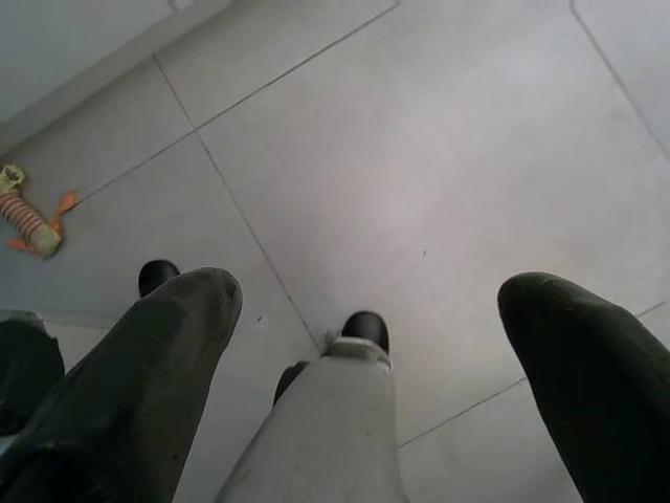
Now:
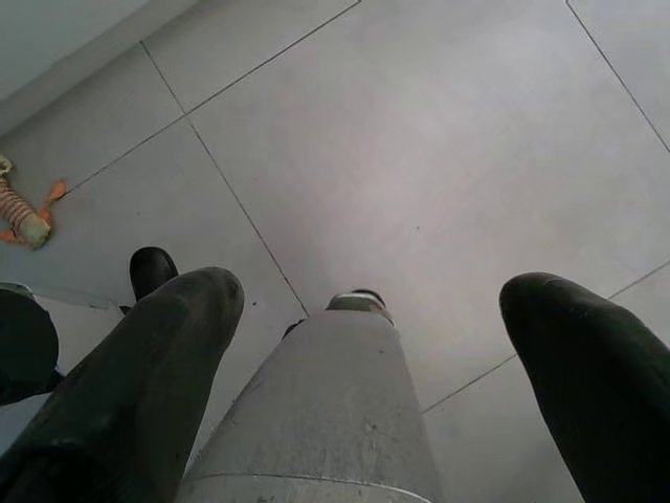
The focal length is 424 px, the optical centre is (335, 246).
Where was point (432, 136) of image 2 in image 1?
[441, 158]
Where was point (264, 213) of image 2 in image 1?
[270, 230]
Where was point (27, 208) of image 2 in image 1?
[38, 218]
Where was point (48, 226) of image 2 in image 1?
[58, 237]
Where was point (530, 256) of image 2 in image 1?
hidden
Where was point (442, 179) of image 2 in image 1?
[449, 202]
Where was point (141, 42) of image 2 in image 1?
[153, 55]
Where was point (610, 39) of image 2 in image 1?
[628, 62]
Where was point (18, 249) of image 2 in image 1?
[29, 258]
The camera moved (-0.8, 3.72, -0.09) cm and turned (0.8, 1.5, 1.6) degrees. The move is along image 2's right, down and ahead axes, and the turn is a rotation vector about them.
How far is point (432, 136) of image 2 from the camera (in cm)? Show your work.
Match in image 1: (441, 158)
Lens distortion: small
Corrected for the turn = (441, 158) rotated by (-0.8, -1.5, -1.6) degrees = (427, 162)
Disparity in y = 162 − 136 = 26 px
Pixels from centre = 162 − 246 = -84 px
Depth = (focal length × move down − pixels from centre × move ahead) / disparity = (424 × 3.72 − (-84) × (-0.09)) / 26 = (1577.28 − 7.56) / 26 = 1569.72 / 26 = 60.4 cm
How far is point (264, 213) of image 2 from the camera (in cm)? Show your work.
Match in image 1: (270, 230)
Lens distortion: small
Corrected for the turn = (270, 230) rotated by (-0.8, -1.5, -1.6) degrees = (258, 238)
Disparity in y = 238 − 213 = 25 px
Pixels from centre = 238 − 246 = -8 px
Depth = (focal length × move down − pixels from centre × move ahead) / disparity = (424 × 3.72 − (-8) × (-0.09)) / 25 = (1577.28 − 0.72) / 25 = 1576.56 / 25 = 63.1 cm
